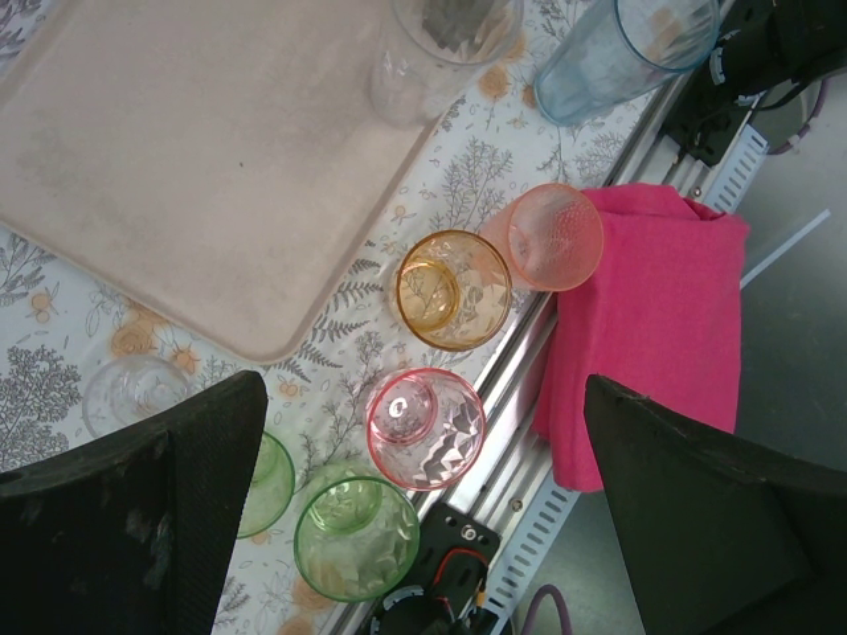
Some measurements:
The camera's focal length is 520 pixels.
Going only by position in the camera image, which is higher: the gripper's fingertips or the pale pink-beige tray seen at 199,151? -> the pale pink-beige tray seen at 199,151
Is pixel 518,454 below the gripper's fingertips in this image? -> yes
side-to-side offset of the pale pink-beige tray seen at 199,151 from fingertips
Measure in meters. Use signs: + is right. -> -0.173
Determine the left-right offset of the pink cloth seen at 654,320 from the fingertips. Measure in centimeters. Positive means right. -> +19.8
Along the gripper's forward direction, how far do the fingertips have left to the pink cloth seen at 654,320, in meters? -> 0.204
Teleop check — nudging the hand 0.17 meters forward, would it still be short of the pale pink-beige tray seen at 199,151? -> yes
